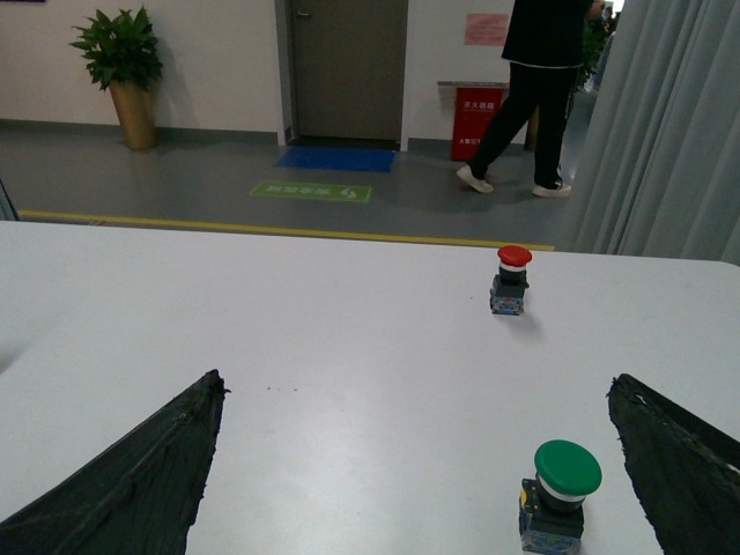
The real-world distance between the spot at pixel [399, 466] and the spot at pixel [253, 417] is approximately 131 millimetres.
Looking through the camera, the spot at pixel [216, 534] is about 303 millimetres away.
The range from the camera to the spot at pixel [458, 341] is 490 millimetres.
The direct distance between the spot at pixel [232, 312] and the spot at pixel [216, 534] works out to 266 millimetres.
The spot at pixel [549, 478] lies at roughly 261 millimetres from the camera.
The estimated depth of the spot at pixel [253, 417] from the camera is 392 millimetres.
